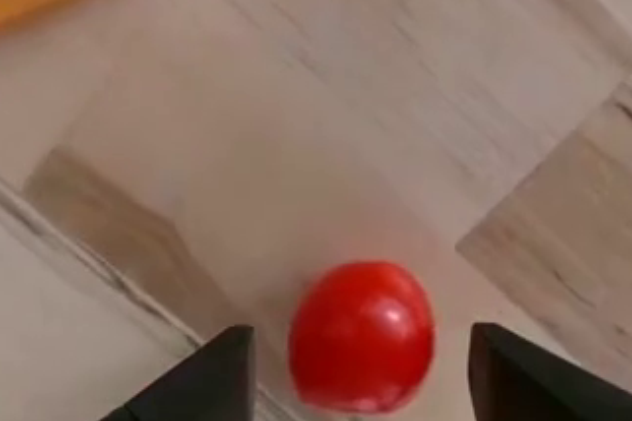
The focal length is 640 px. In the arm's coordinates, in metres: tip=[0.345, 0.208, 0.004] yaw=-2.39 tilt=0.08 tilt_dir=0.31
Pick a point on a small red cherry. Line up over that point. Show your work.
Small red cherry: at (361, 337)
Going straight down, the gripper lands at: (371, 350)
Gap right in the image ≈ -0.002 m
Gap up in the image ≈ 0.006 m
Image right, in the arm's axes = (cos(yaw), sin(yaw)) = (cos(-2.39), sin(-2.39)) = (-0.731, -0.683)
Image up, in the arm's axes = (-sin(yaw), cos(yaw)) = (0.683, -0.731)
Move = gap right · image right + gap up · image up = -0.002 · (-0.731, -0.683) + 0.006 · (0.683, -0.731) = (0.006, -0.003) m
Goal = tip + move = (0.345, 0.208) + (0.006, -0.003) = (0.351, 0.205) m
Length of the move = √(0.006² + (-0.003)²) = 0.007 m
Lined up before the move (within 0.02 m)? 0.007 < 0.02, so yes
